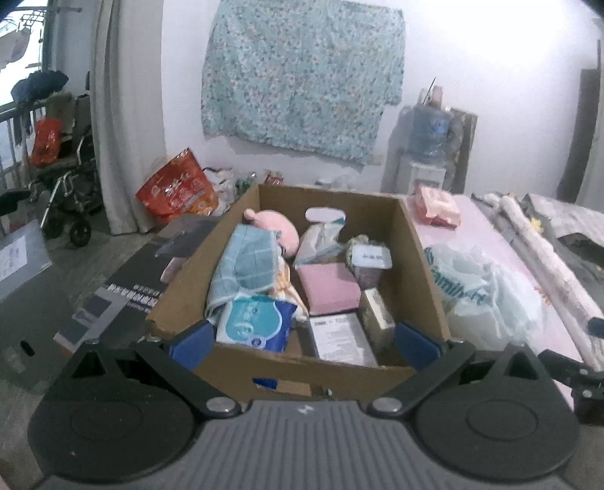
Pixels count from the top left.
Q: What's the distance from my viewpoint to the point at 547,271?
A: 0.469 metres
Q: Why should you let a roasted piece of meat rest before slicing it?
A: Resting helps the meat hold on to its juices when it is cut.
Q: For this image, is the red bag at 177,189 less than 1 metre away from the camera? Write 1 for yes and 0 for no.
A: 0
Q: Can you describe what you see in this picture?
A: An open cardboard box holding cloths, packets and small boxes sits in front of my gripper in a cluttered room, with a patterned cloth hanging on the white wall behind it.
Q: Please identify which of the spot at 215,250 and the flat printed carton at 128,287 is nearest the camera.
A: the spot at 215,250
Q: Range to the blue wipes pack at 257,322?
A: 0.324 metres
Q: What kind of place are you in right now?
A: A cluttered room in a home
